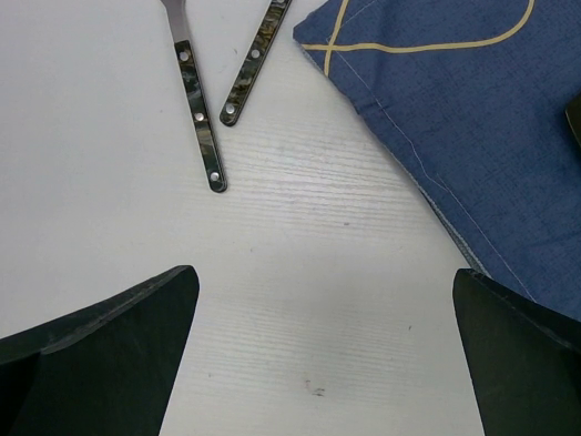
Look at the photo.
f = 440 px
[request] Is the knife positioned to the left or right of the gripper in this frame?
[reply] left
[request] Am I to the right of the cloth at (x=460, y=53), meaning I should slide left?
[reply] no
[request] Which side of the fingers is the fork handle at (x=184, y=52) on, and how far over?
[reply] left by 11.3 cm
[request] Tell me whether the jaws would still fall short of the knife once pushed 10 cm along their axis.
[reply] yes
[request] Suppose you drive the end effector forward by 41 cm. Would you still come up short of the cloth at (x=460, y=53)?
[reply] no
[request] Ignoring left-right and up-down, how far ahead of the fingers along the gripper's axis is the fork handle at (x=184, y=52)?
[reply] 22.1 cm
